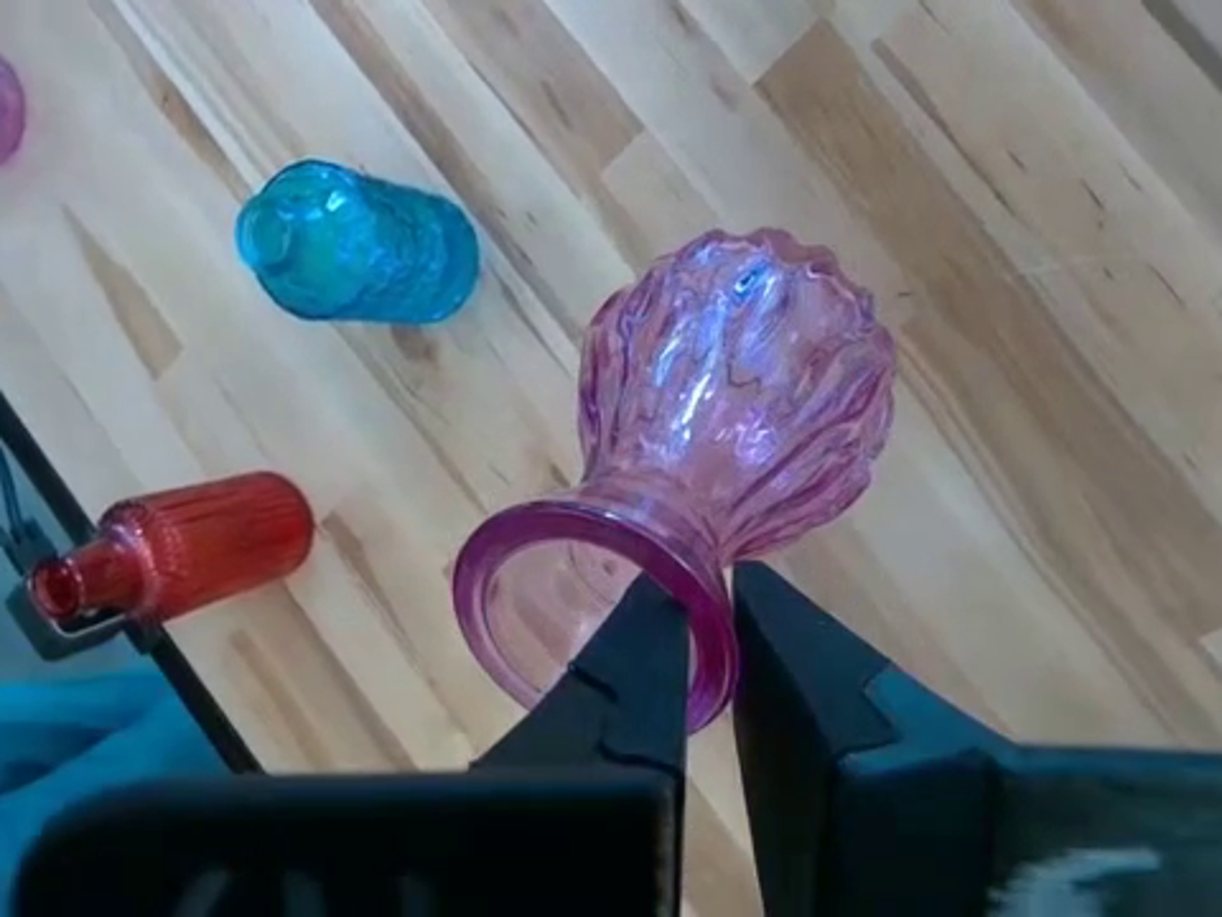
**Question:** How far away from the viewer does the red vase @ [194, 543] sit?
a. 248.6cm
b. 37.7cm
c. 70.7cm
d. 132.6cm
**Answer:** b.

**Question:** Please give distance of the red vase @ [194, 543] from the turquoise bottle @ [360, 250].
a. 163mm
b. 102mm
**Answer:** a.

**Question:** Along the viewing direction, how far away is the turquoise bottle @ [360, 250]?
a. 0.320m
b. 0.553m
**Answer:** a.

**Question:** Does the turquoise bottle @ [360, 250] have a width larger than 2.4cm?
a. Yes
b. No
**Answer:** a.

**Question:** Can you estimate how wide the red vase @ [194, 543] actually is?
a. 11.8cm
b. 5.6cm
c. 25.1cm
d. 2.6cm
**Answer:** b.

